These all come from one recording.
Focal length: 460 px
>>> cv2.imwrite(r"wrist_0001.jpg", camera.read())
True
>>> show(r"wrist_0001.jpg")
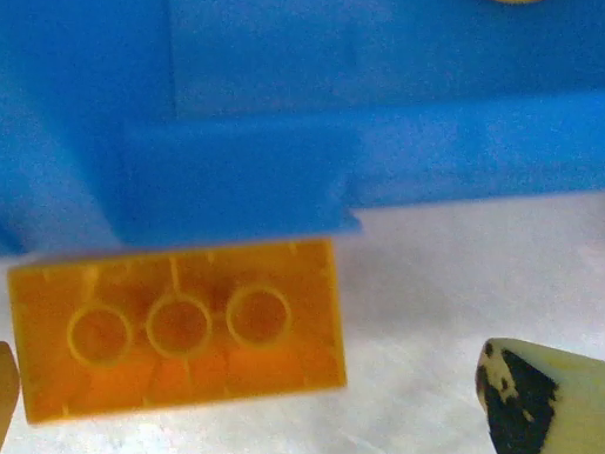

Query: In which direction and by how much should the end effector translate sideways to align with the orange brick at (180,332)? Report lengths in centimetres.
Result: left: 1.3 centimeters
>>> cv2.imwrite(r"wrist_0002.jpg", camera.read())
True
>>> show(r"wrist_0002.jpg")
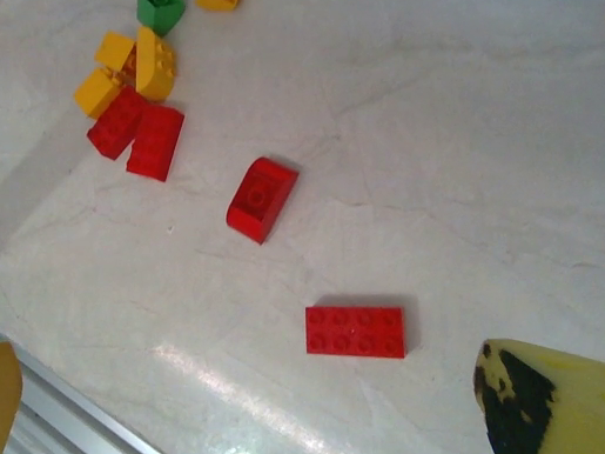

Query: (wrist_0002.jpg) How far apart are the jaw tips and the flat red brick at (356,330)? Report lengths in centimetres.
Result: about 23.1 centimeters
